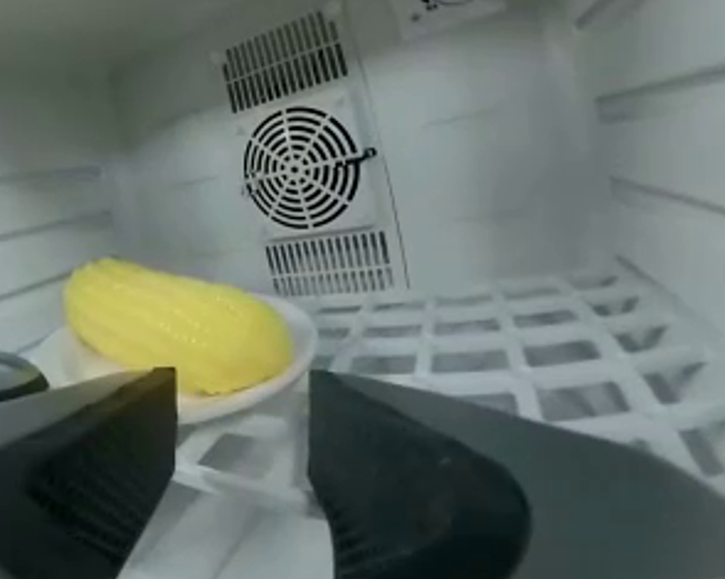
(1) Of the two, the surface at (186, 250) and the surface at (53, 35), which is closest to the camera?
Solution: The nearer one is the surface at (53, 35).
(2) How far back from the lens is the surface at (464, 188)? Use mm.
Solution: Close to 225 mm.
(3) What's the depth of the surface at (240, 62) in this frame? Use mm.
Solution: About 217 mm.
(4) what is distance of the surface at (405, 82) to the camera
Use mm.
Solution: Close to 207 mm.
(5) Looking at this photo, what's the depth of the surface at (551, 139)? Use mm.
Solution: About 205 mm from the camera.
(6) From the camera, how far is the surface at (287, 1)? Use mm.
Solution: 195 mm, roughly.
